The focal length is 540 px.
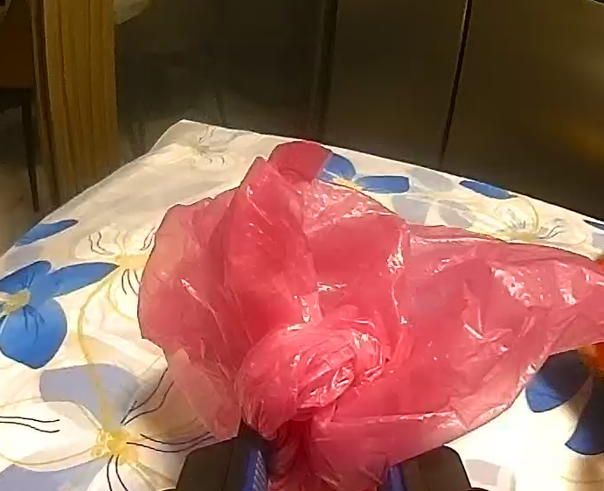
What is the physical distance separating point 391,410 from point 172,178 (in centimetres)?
32.8

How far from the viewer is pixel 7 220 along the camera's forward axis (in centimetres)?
151.2

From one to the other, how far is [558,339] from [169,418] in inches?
5.72

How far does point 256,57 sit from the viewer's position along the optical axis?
3.895 ft

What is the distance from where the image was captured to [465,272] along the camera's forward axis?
10.2 cm

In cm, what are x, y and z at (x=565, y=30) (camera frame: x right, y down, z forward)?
(40.0, -33.7, 71.7)

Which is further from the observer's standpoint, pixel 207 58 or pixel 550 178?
pixel 207 58

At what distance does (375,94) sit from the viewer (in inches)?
42.83

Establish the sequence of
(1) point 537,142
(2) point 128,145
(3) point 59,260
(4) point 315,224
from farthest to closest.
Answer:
(2) point 128,145 > (1) point 537,142 > (3) point 59,260 > (4) point 315,224

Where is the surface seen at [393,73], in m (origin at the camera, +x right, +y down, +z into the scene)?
(0.180, -0.342, 1.029)

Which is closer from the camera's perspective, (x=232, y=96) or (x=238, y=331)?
(x=238, y=331)

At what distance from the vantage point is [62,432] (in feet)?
0.59

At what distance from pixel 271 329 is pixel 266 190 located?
0.03 meters

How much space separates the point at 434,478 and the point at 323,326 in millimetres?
34

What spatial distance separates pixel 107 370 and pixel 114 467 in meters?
0.05

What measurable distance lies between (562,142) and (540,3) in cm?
22.7

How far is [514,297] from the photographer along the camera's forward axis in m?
0.10

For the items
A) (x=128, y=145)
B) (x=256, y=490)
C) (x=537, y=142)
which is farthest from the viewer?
(x=128, y=145)

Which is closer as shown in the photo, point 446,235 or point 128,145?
point 446,235

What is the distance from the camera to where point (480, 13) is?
82.7 centimetres

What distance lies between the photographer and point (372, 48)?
1051mm

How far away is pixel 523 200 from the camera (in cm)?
40.7

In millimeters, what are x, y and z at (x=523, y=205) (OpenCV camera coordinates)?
(173, -33, 399)
